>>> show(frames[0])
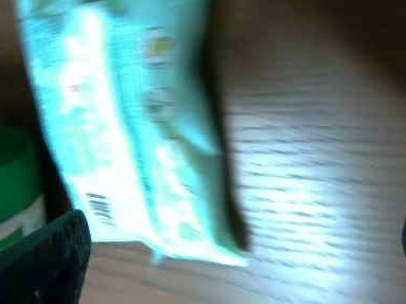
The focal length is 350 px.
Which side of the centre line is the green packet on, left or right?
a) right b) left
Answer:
b) left
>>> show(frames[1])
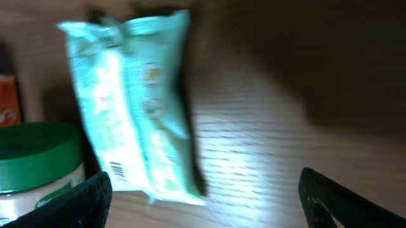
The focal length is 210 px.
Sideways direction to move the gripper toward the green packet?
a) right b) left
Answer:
b) left
